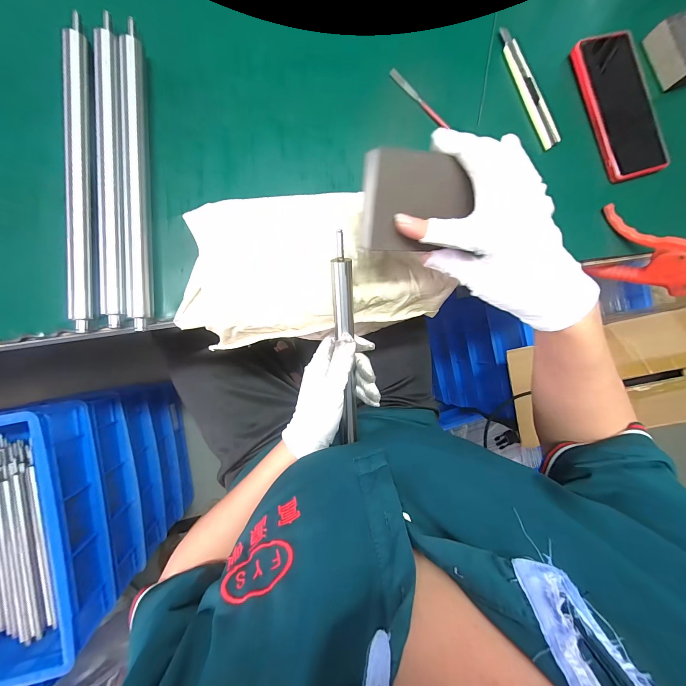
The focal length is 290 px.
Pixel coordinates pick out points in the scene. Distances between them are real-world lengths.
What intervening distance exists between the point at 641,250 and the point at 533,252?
0.718 ft

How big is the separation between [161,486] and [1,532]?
0.311 m

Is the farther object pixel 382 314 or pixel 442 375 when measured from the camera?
pixel 442 375

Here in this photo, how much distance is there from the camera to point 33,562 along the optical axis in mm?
448

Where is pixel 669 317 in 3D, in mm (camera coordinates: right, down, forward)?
(553, -43, 489)

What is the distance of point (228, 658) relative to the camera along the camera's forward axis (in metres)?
0.153

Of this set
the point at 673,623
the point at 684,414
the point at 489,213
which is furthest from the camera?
the point at 684,414

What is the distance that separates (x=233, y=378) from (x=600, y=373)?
419mm

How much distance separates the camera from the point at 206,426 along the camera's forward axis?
0.408 meters

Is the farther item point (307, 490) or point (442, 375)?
point (442, 375)

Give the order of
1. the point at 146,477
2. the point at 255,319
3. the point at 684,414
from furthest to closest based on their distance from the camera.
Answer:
the point at 146,477 → the point at 684,414 → the point at 255,319

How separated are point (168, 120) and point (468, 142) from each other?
26.1cm

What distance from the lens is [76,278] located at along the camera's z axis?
0.774ft

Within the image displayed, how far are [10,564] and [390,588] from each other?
2.149ft

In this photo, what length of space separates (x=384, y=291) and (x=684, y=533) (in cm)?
26.6

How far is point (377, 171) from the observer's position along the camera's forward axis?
203 mm

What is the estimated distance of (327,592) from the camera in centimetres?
16.9

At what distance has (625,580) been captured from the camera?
152 millimetres

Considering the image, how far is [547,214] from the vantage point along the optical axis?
0.222 metres

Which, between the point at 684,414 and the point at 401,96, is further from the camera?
the point at 684,414

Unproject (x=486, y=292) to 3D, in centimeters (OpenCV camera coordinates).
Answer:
(11.4, -4.0, 23.0)

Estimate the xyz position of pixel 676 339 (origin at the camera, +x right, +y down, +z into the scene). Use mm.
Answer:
(553, -7, 479)

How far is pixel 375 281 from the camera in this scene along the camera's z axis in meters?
0.283
